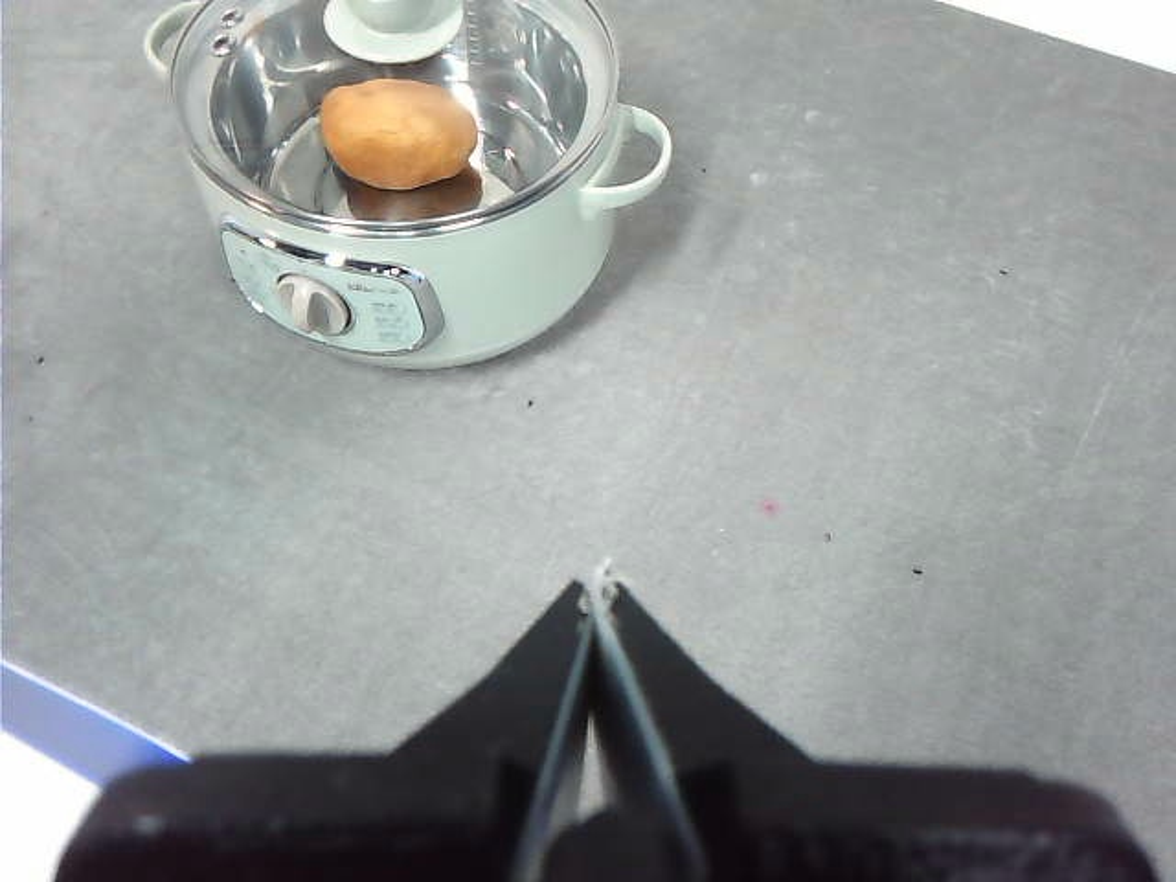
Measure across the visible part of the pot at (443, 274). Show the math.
Real span ≈ 23.8 cm
Edges: (199, 183), (658, 183)
Apparent span = 658 − 199 = 459 px
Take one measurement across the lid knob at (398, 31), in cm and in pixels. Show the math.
Real span ≈ 7.7 cm
Edges: (326, 31), (458, 31)
Apparent span = 458 − 326 = 132 px
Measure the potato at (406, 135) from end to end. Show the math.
Real span ≈ 9.0 cm
Edges: (322, 135), (476, 135)
Apparent span = 476 − 322 = 154 px
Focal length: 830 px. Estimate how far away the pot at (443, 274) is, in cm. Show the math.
Distance from the camera = focal length × real span / apparent span = 830 × 23.8 / 459 = 43.0 cm
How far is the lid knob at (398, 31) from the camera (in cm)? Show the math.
Distance from the camera = focal length × real span / apparent span = 830 × 7.7 / 132 = 48.4 cm
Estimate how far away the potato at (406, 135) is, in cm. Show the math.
Distance from the camera = focal length × real span / apparent span = 830 × 9.0 / 154 = 48.5 cm
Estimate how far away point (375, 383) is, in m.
0.515
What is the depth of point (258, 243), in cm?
42.1
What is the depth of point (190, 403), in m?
0.501
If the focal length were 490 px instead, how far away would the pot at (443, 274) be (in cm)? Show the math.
Distance from the camera = focal length × real span / apparent span = 490 × 23.8 / 459 = 25.4 cm
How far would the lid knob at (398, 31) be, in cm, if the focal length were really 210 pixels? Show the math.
Distance from the camera = focal length × real span / apparent span = 210 × 7.7 / 132 = 12.2 cm
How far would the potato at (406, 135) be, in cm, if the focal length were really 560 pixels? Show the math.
Distance from the camera = focal length × real span / apparent span = 560 × 9.0 / 154 = 32.7 cm
